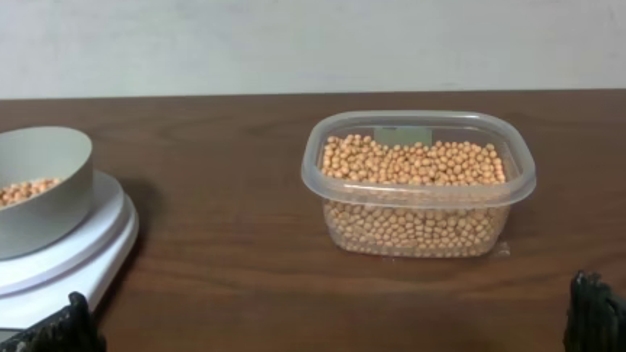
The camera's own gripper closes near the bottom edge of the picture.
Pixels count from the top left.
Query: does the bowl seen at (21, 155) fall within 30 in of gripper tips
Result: yes
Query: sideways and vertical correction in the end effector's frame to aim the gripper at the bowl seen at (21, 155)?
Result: 9.4 in to the left, 2.9 in down
